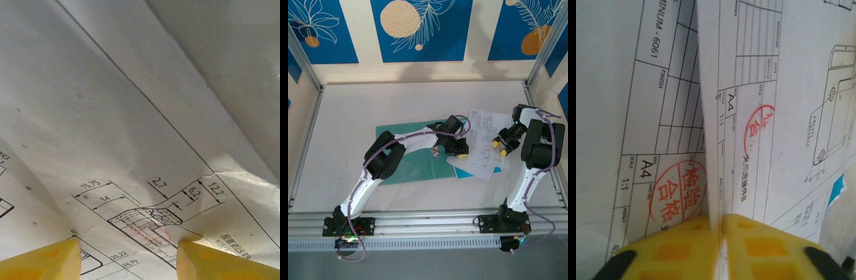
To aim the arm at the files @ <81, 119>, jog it 0.011 metres left and 0.054 metres up.
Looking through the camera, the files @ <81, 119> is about 0.059 metres away.
